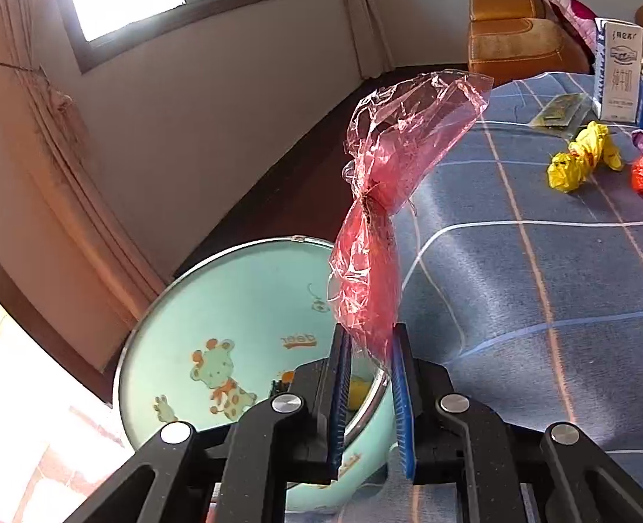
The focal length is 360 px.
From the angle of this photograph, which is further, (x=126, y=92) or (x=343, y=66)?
(x=343, y=66)

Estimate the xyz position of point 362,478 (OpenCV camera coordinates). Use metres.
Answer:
(0.025, 0.159, 0.229)

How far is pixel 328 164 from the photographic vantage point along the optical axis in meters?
1.770

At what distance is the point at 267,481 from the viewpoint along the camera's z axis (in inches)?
2.19

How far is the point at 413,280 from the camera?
28.8 cm

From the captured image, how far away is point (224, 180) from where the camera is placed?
1.400m

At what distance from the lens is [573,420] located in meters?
0.136

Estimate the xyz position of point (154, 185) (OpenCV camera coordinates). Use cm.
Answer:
(-56.8, -24.4, 110.5)

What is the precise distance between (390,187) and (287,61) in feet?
5.852

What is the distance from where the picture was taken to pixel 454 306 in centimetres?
24.4

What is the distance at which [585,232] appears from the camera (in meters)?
0.207

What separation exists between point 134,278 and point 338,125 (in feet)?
5.114

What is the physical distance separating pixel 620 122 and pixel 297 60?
1.712 metres

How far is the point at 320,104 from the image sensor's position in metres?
1.934

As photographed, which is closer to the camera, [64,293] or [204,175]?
[64,293]

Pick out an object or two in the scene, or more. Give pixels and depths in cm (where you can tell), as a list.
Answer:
- mint-green basin [228, 307]: 34.4 cm
- yellow wrapper [582, 157]: 23.8 cm
- clear red plastic bag [398, 166]

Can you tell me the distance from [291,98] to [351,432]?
1781 mm

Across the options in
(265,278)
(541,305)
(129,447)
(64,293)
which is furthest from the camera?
(64,293)
